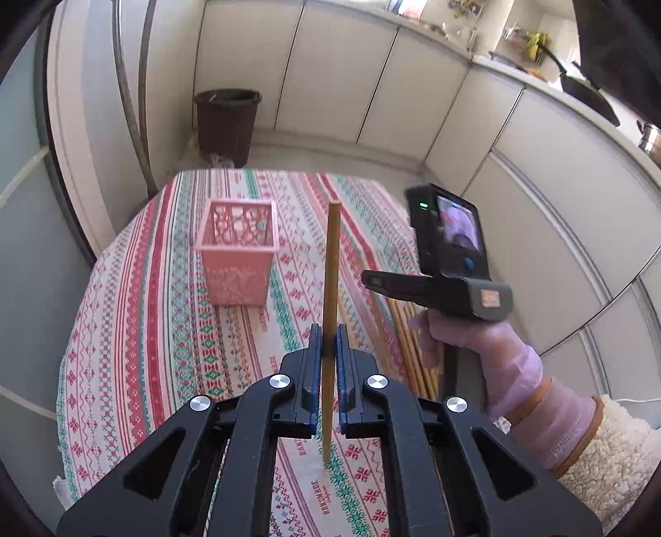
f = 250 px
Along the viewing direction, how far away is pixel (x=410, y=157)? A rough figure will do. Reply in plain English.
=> 124 centimetres or so.
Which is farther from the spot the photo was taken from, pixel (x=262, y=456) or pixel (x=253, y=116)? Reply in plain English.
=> That's pixel (x=253, y=116).
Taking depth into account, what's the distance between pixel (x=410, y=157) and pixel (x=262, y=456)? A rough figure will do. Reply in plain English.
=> roughly 143 centimetres
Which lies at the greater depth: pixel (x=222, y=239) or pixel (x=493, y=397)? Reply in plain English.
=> Pixel (x=222, y=239), it's more distant.
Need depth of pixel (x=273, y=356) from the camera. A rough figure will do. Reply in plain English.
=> The camera is 26 centimetres from pixel (x=273, y=356).
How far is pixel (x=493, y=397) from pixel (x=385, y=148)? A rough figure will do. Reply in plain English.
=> Estimated: 128 centimetres.
